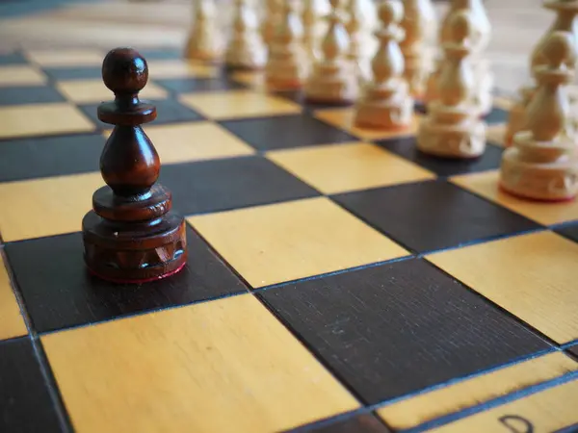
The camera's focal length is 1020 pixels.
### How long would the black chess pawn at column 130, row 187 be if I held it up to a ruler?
My estimate is 5.2 cm.

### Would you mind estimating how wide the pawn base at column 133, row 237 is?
I'd put it at 2.3 cm.

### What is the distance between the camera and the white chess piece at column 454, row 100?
Its depth is about 32.6 cm.

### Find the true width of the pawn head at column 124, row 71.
Just about 1.0 cm.

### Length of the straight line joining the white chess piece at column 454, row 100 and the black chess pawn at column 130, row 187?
My estimate is 13.8 cm.

